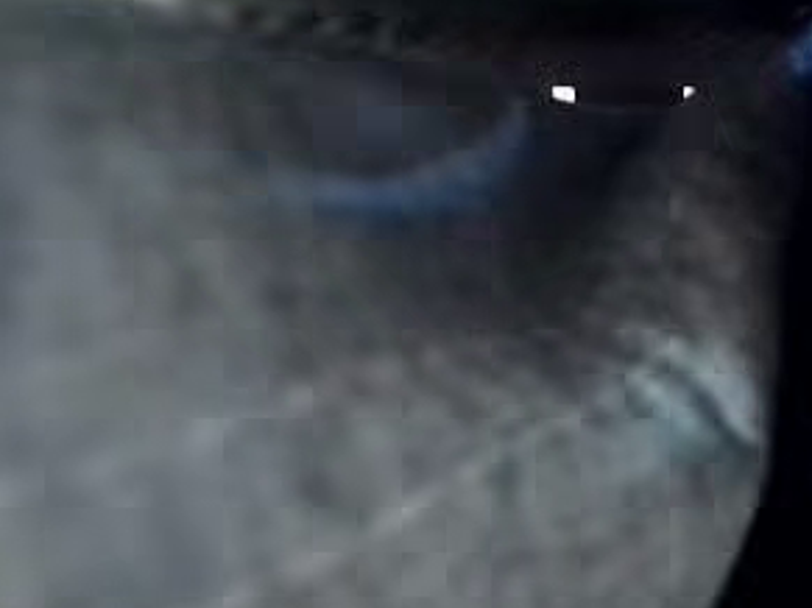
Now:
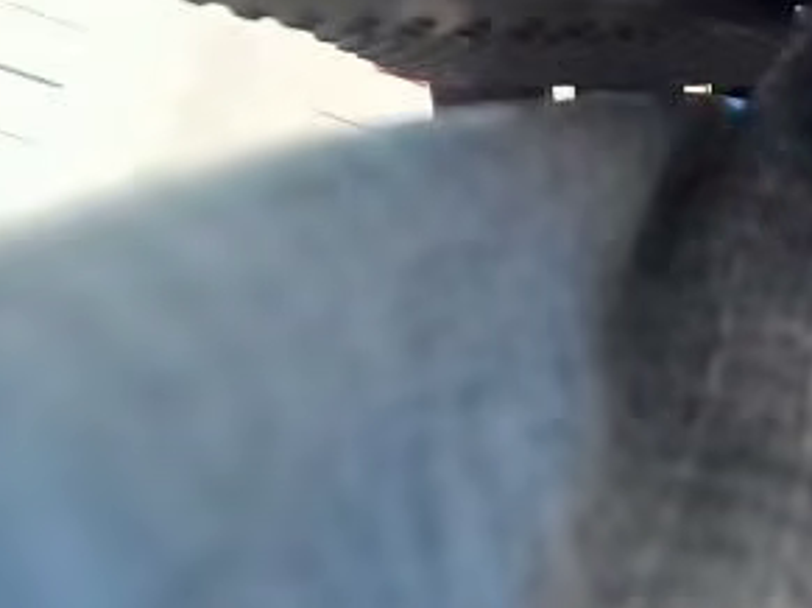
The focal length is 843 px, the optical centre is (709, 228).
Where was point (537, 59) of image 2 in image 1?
moved
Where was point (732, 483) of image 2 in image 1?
moved
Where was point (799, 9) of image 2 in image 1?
on the gripper
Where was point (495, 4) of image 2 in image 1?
on the gripper
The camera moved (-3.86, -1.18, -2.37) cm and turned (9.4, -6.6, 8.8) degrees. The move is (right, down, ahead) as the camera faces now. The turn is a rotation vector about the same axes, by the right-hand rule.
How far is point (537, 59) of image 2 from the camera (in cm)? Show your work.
In image 1: it moved, so can't triangulate
Depth ≈ 7.4 cm
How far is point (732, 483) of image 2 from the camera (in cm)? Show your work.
In image 1: it moved, so can't triangulate
Depth ≈ 6.2 cm
